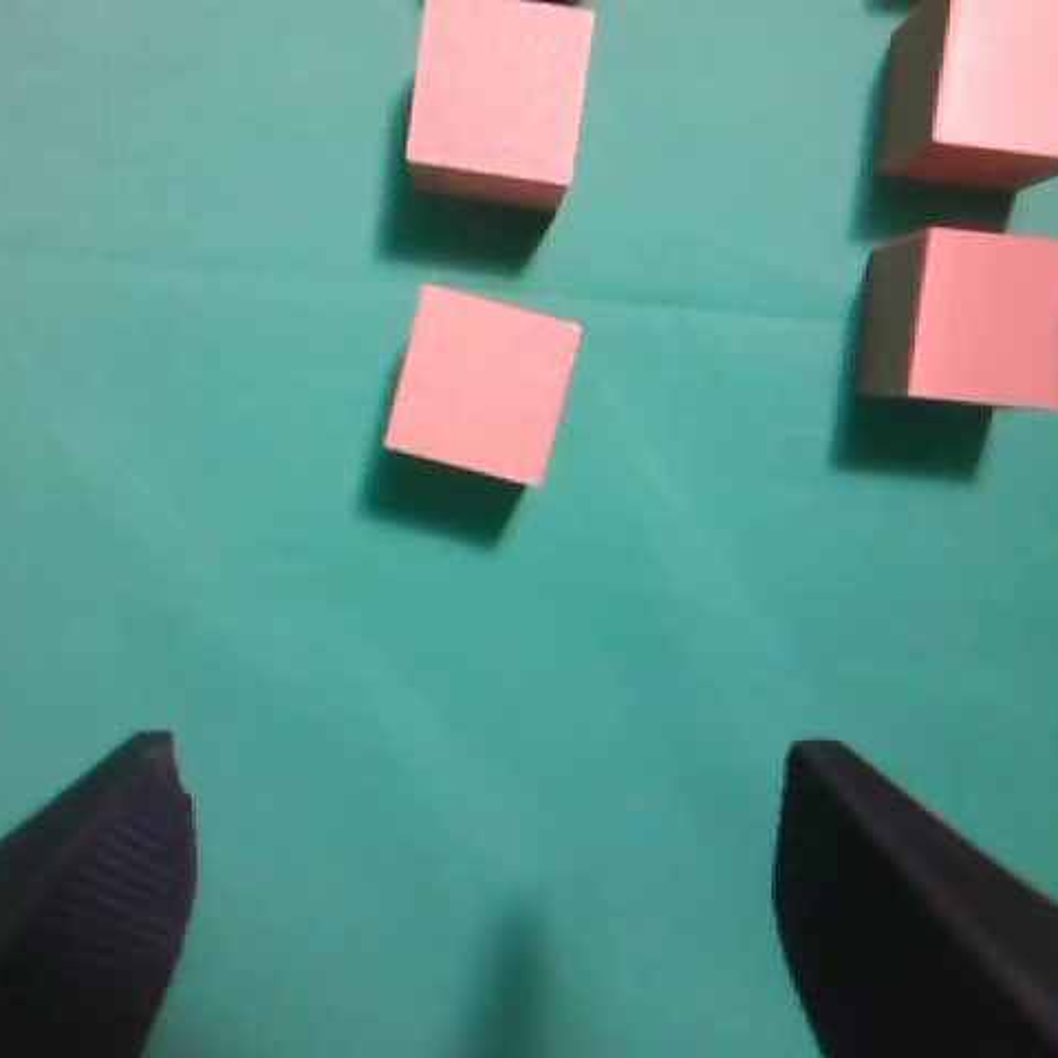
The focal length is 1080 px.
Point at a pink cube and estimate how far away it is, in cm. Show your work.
Position in the image: (481, 386)
Edges: (461, 468), (504, 304)
Size in the image = sqrt((504 - 461)^2 + (468 - 304)^2) = 170 px
Real size: about 3.1 cm
Depth = focal length * real size / size in the image = 1080 * 3.1 / 170 = 19.7 cm
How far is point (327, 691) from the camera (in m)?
0.232
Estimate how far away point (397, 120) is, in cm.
22.0
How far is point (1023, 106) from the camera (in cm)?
19.3
